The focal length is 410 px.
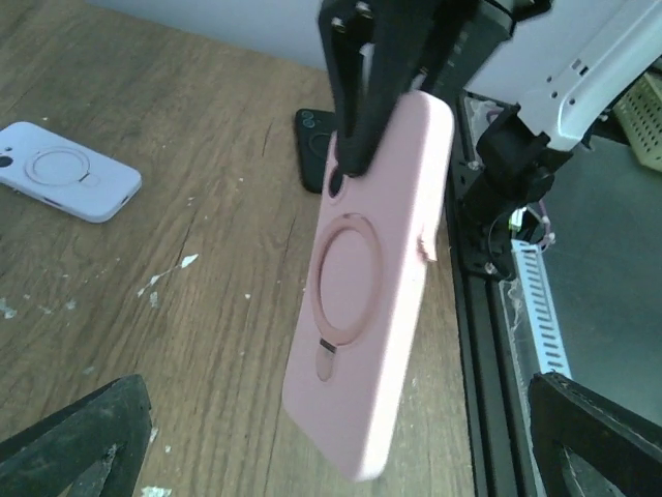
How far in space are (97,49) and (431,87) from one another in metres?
0.580

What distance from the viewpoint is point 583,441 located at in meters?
0.071

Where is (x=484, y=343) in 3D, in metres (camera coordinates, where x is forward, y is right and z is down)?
(0.433, 0.160, 0.098)

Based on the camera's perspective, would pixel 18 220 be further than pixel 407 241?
Yes

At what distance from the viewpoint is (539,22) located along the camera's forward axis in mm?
632

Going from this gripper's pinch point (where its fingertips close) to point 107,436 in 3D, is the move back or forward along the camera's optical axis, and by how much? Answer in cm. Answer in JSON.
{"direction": "back", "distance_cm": 2.0}

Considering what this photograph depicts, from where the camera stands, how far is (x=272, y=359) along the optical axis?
368 millimetres

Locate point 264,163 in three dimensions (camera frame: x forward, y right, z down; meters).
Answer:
(0.507, -0.089, -0.111)

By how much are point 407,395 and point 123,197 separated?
0.346 metres

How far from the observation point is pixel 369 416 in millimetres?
143

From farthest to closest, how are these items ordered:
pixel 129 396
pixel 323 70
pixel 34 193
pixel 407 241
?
pixel 323 70, pixel 34 193, pixel 407 241, pixel 129 396

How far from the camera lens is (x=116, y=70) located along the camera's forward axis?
537mm

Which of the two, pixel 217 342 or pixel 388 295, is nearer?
pixel 388 295

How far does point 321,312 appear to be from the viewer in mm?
179

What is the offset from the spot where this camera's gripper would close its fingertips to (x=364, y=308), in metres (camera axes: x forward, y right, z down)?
(0.059, 0.011, -0.014)

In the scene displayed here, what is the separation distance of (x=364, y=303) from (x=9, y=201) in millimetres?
411

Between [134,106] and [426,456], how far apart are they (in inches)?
20.34

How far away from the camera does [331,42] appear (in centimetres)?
17.7

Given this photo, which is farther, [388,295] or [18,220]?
[18,220]

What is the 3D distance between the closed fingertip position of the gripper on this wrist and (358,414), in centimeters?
5.9

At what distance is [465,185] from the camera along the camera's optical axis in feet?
1.854

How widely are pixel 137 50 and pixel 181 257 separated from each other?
36.2 centimetres

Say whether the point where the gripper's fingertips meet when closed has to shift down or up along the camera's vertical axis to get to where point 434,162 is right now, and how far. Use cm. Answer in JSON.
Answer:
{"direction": "up", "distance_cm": 6.6}

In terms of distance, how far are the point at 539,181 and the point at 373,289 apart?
1.199 feet

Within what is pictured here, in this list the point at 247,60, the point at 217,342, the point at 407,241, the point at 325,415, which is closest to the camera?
the point at 407,241

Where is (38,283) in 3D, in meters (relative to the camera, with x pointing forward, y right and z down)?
(0.354, -0.262, 0.027)

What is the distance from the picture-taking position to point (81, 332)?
33.9cm
